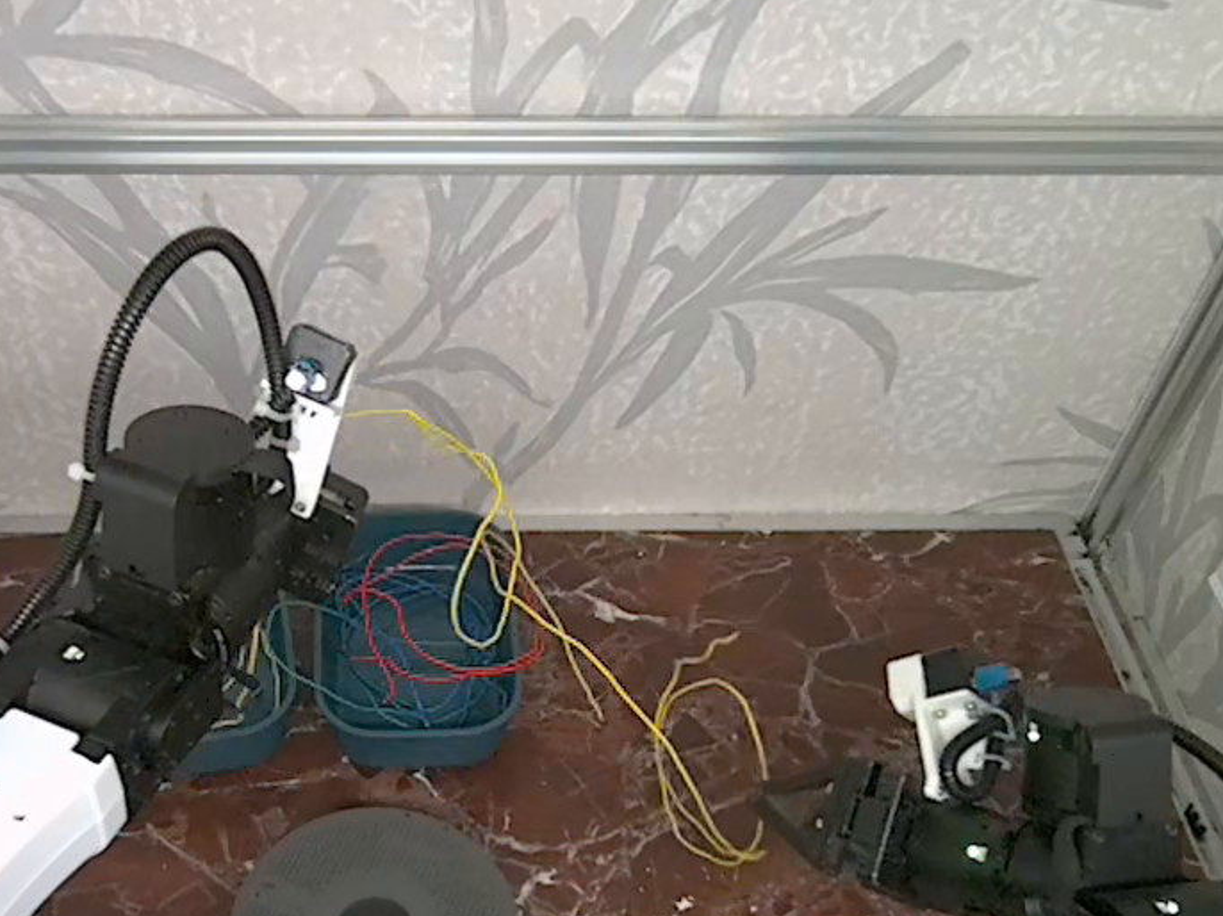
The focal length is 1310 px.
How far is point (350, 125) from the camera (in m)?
0.97
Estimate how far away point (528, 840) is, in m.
1.02
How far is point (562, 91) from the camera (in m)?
0.96
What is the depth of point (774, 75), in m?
0.95
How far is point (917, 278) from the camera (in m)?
1.08
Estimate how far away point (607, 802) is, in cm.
104.5
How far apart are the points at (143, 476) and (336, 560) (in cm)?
16.4
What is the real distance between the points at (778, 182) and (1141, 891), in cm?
63.8
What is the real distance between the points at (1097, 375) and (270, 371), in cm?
86.3
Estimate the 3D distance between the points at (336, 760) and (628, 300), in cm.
45.6
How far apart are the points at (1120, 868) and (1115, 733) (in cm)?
6.8
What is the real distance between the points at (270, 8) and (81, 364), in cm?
35.9
